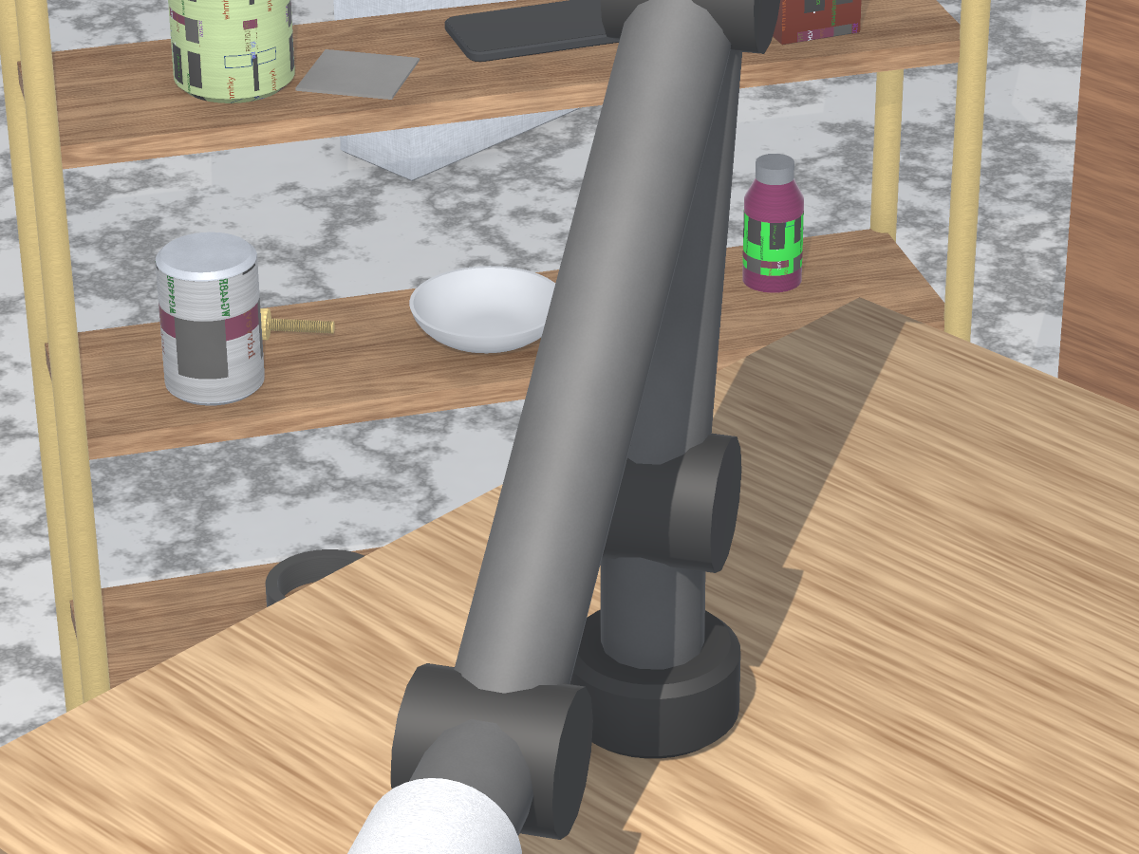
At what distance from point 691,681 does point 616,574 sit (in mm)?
52

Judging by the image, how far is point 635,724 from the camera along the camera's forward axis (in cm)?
128.3

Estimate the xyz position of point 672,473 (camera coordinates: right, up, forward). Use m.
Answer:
(0.039, -0.017, 1.244)

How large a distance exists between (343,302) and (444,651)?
4.035 feet

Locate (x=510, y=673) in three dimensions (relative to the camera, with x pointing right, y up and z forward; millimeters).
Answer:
(-20, -85, 1134)

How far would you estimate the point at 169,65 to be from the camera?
2.391 meters

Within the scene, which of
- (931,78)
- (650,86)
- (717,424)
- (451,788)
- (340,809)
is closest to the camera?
(451,788)

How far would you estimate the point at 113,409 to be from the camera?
2425 millimetres

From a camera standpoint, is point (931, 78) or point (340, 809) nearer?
point (340, 809)

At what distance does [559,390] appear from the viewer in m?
1.162

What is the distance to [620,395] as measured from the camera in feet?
3.823

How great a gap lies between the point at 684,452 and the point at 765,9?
0.170 meters

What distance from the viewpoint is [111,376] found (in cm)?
246.9

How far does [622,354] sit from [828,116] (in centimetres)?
290.9

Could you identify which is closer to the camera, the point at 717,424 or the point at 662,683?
the point at 662,683

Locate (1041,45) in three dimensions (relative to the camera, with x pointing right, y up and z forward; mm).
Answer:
(606, 490, 4226)

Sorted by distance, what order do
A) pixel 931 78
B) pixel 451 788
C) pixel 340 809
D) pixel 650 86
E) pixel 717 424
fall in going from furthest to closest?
pixel 931 78
pixel 717 424
pixel 340 809
pixel 650 86
pixel 451 788

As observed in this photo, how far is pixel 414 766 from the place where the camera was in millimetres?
1127

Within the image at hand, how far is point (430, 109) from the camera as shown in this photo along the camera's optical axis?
2.334m

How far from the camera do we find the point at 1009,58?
4189mm

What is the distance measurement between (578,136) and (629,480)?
2.771 meters

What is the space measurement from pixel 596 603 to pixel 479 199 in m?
2.474

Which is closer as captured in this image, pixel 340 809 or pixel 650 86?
pixel 650 86
